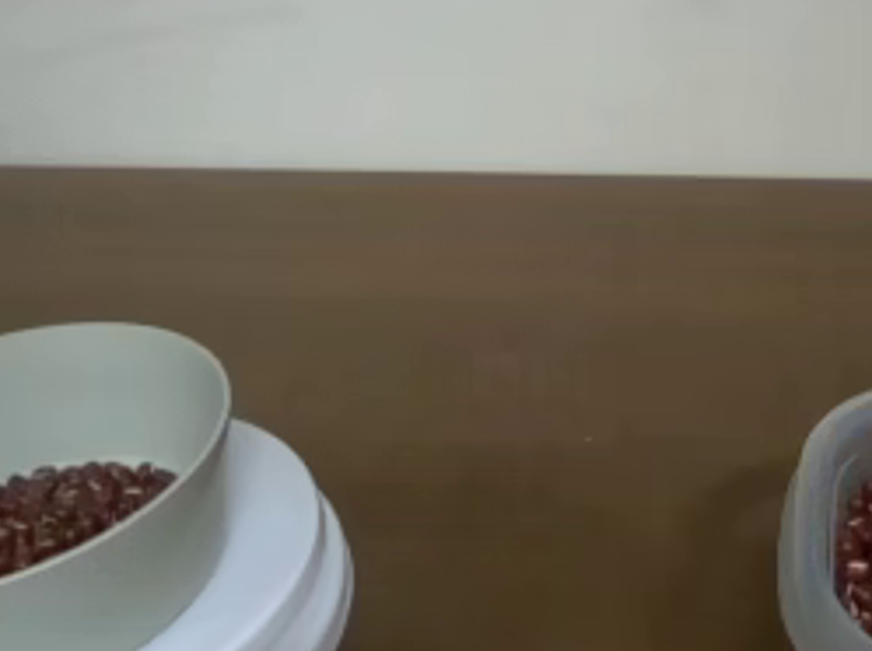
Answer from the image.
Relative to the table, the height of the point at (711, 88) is five centimetres.
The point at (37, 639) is seven centimetres above the table.
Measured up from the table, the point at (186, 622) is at four centimetres.
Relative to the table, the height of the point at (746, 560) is zero centimetres.
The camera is twenty-five centimetres above the table.
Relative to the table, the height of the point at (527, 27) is eight centimetres.
